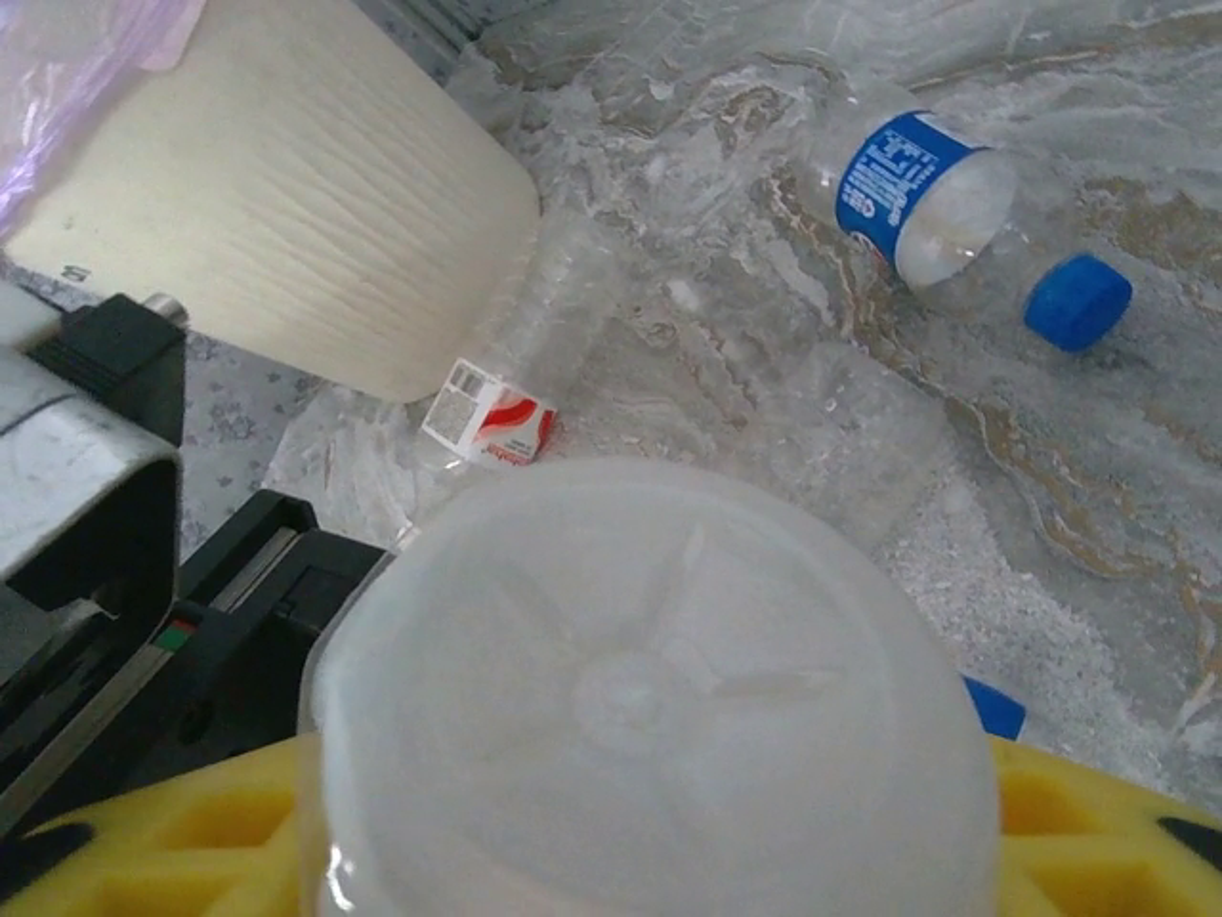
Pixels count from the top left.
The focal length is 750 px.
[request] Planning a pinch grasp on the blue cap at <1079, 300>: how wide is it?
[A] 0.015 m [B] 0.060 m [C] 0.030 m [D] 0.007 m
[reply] C
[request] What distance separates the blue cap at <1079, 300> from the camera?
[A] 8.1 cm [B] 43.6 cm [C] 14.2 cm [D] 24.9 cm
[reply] D
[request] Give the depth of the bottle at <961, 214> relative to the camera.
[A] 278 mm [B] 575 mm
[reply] A
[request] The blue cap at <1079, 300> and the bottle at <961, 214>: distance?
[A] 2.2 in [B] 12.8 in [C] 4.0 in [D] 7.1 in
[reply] A
